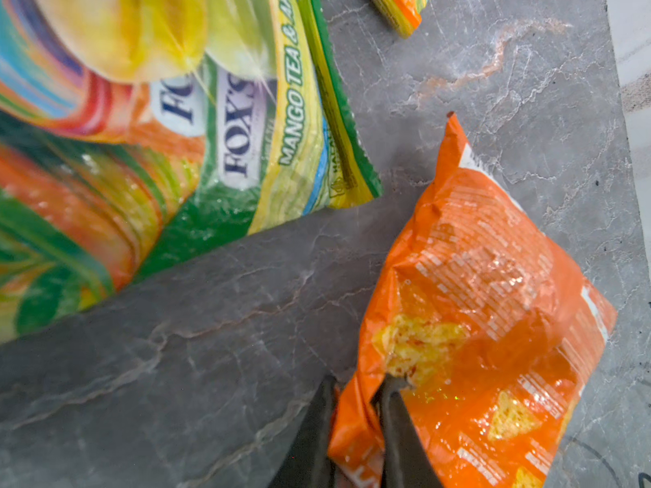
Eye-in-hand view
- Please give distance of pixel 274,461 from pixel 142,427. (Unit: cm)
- 4.2 centimeters
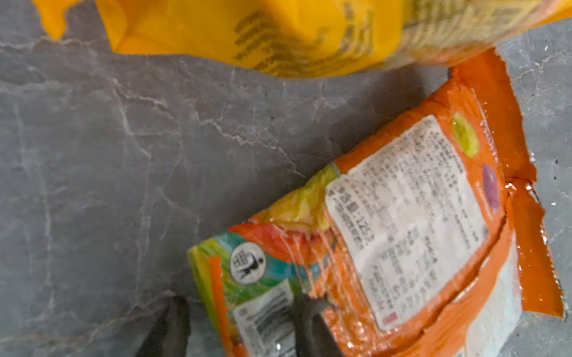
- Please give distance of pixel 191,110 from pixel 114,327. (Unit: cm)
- 6.2 centimeters
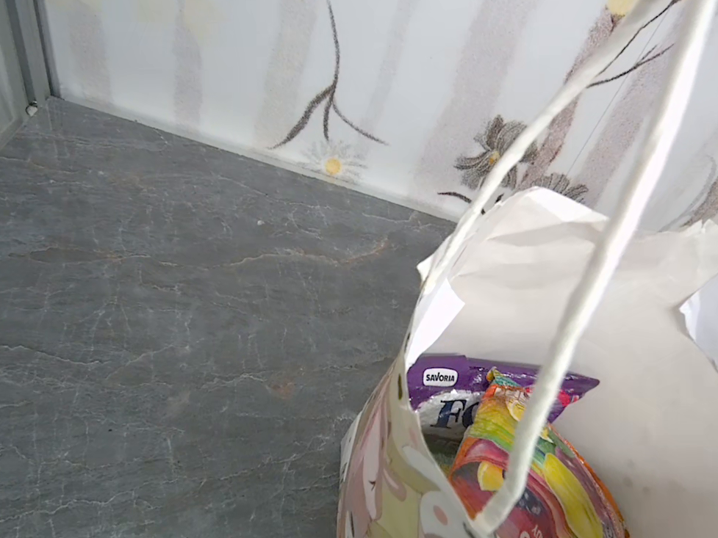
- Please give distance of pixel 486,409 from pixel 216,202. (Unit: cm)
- 36.1 centimeters
